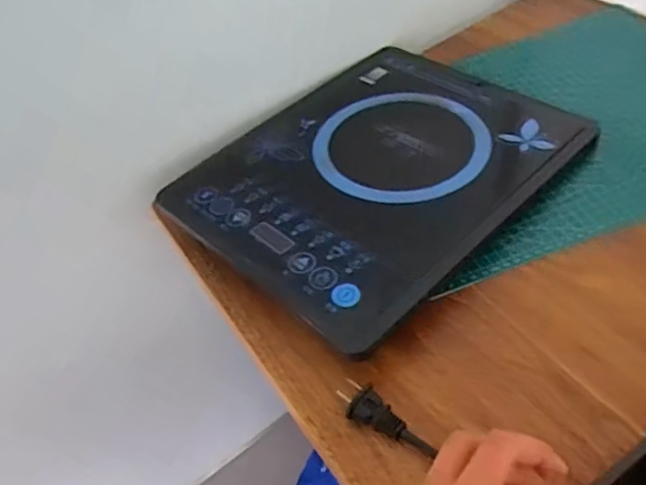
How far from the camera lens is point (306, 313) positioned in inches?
18.30

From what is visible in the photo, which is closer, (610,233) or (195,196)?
(610,233)

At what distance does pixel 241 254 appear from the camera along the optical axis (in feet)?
1.675

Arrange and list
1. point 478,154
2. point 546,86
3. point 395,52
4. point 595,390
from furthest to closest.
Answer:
1. point 395,52
2. point 546,86
3. point 478,154
4. point 595,390

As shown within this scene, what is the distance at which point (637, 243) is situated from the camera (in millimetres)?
493

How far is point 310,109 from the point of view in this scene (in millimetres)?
636

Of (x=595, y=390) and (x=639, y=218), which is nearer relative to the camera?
(x=595, y=390)

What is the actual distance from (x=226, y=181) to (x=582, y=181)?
33.0 cm

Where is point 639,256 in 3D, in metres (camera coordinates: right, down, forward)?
(0.256, 0.011, 0.483)

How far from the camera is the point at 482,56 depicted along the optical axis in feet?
2.308

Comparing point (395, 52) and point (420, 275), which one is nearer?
point (420, 275)

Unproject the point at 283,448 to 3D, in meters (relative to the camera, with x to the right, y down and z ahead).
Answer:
(-0.074, 0.391, 1.130)

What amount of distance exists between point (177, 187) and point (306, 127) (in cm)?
14.4

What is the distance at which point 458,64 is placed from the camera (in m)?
0.690

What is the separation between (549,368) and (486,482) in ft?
0.567

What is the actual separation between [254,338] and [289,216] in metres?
0.113

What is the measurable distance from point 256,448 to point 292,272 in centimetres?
78.7

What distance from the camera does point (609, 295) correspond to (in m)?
0.463

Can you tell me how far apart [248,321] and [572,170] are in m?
0.329

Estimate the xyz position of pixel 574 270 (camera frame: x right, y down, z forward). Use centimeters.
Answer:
(20.3, 2.3, 48.3)

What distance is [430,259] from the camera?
1.579ft

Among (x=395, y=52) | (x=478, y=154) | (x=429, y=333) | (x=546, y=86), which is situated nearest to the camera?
(x=429, y=333)

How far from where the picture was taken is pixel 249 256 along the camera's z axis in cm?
50.8
